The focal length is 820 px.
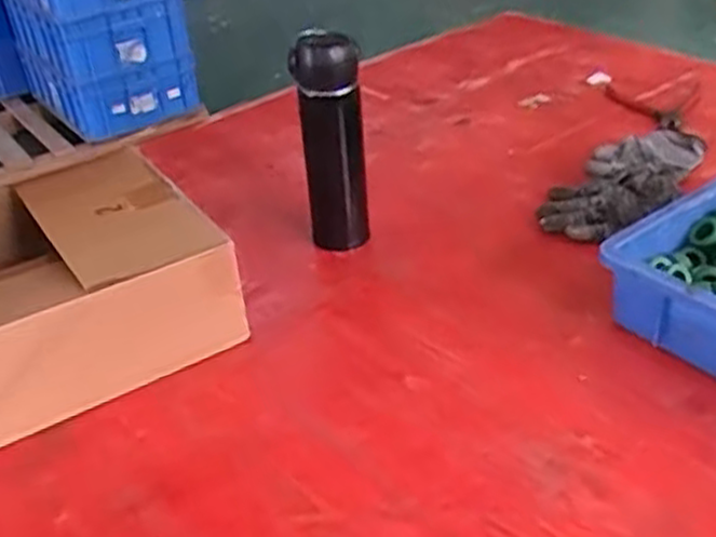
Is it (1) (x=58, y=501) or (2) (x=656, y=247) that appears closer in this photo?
(1) (x=58, y=501)

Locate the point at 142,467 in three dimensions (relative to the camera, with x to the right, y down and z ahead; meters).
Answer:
(-0.165, 0.152, 0.624)

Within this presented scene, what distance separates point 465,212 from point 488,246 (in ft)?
0.283

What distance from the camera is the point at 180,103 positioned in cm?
274.4

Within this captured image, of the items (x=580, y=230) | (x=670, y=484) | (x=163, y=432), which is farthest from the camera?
(x=580, y=230)

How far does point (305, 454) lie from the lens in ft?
2.037

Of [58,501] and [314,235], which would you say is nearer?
[58,501]

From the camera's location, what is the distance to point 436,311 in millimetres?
762

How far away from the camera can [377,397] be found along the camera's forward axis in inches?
26.56

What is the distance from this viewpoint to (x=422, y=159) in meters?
1.036

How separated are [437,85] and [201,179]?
407mm

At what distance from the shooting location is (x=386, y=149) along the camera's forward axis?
1051mm

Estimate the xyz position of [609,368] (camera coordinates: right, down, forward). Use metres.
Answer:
(0.210, 0.084, 0.684)

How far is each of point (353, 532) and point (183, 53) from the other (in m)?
2.432

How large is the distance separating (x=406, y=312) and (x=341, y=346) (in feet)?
0.242

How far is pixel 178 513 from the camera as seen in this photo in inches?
22.64

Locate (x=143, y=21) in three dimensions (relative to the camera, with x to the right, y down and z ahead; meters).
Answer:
(-0.654, -0.751, 2.554)

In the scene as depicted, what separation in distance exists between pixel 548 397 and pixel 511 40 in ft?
2.640

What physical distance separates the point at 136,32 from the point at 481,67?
5.308 feet

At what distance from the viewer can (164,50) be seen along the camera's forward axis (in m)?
2.657

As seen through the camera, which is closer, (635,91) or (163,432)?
(163,432)

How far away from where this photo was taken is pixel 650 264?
2.269 ft

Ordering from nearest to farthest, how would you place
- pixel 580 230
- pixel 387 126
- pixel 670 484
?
pixel 670 484, pixel 580 230, pixel 387 126
